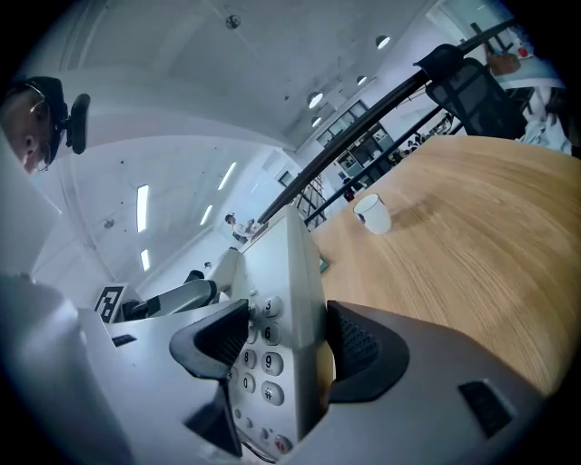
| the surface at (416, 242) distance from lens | 0.228m |
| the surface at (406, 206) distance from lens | 0.311m |
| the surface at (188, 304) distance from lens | 0.107m |
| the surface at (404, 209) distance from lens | 0.311m |
